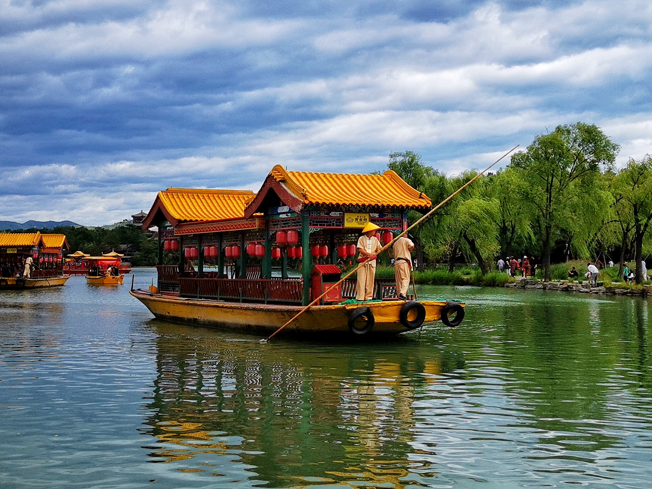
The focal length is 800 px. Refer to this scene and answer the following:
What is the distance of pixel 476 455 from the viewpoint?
9.36 m

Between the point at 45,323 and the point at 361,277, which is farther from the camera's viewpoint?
the point at 45,323

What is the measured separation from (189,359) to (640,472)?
482 inches

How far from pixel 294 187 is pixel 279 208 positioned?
1.71 metres

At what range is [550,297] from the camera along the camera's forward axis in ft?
146

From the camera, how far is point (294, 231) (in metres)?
24.0

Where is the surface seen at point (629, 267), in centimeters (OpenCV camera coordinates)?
(2606, 193, 7103)

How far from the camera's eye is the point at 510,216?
5894 centimetres

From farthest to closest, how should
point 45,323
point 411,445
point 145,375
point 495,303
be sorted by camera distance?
point 495,303 > point 45,323 > point 145,375 > point 411,445

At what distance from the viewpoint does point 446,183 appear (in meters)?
64.4

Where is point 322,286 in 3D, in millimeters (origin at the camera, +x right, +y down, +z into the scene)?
(-128, 1193, 22658)

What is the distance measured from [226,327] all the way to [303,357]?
7819mm

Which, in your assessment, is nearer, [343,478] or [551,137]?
[343,478]

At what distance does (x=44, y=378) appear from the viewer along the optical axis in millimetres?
15619

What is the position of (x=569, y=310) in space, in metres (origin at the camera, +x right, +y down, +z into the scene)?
(10.25, 2.77, 34.68)

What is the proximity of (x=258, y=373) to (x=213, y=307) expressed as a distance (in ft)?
35.3

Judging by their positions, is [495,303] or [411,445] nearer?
[411,445]

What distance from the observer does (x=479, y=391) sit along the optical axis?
14.1m

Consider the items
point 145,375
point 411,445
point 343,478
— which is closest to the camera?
point 343,478

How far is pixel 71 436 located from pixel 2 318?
25.1 metres

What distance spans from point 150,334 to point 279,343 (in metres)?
5.80

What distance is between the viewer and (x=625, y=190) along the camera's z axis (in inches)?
1989

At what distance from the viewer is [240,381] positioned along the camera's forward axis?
15.5m
